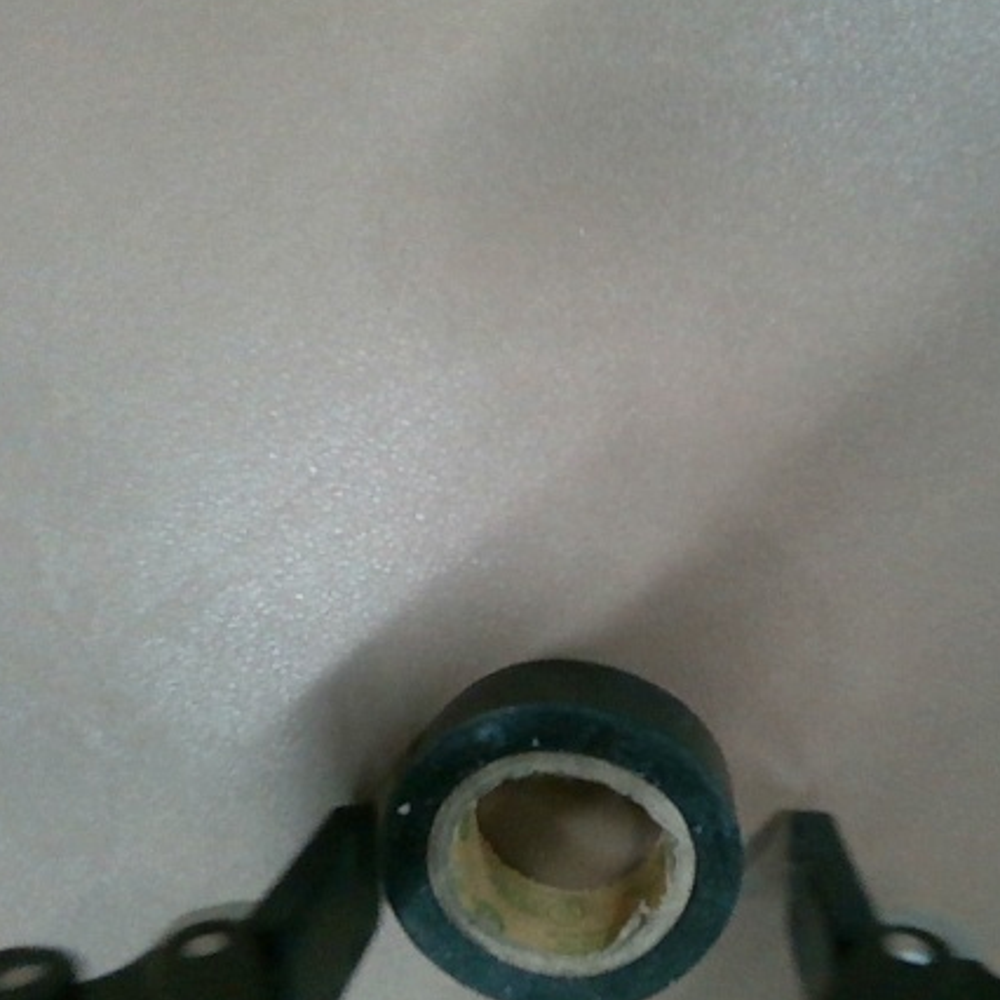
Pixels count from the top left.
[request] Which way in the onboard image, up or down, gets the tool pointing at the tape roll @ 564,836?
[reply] Up.
